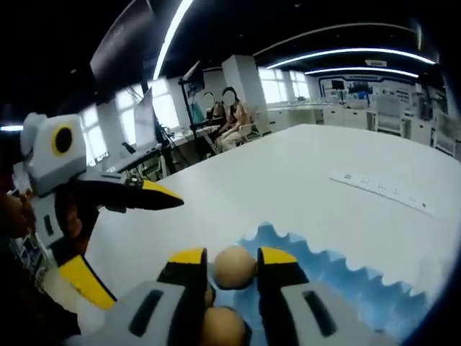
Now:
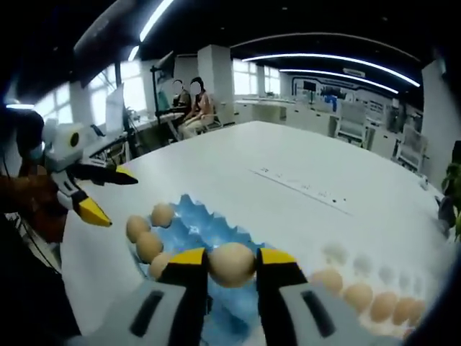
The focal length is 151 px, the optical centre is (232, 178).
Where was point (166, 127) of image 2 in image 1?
[203, 141]
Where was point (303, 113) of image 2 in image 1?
[340, 113]
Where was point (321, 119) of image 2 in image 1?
[358, 117]
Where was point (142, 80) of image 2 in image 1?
[171, 97]
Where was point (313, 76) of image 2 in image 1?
[338, 74]
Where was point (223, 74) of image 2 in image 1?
[252, 84]
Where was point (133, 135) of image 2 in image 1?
[168, 149]
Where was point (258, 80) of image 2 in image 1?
[286, 86]
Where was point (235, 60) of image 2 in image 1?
[260, 69]
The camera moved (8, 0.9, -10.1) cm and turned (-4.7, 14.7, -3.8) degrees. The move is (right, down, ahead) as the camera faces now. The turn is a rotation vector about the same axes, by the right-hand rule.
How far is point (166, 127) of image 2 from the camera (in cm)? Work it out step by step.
Same point in image 1: (203, 141)
Lens distortion: too large to triangulate
Depth ≈ 197.1 cm
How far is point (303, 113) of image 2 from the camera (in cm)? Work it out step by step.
Same point in image 1: (340, 113)
Lens distortion: too large to triangulate
Depth ≈ 211.3 cm
